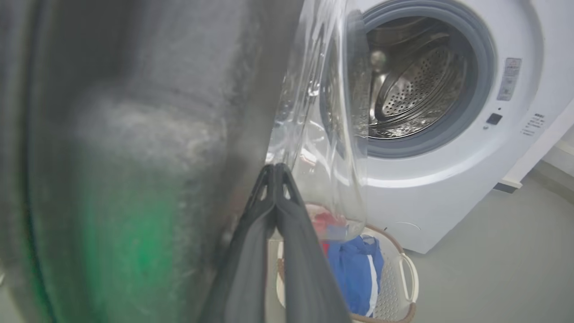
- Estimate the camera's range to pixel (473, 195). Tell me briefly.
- 53.8 centimetres or so.
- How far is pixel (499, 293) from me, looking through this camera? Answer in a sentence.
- It's 65.6 centimetres away.
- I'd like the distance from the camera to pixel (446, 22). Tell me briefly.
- 38.5 centimetres, roughly.
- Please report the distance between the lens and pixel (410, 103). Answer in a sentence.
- It's about 50.9 centimetres away.
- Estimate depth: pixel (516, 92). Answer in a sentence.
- Pixel (516, 92) sits about 41.3 centimetres away.
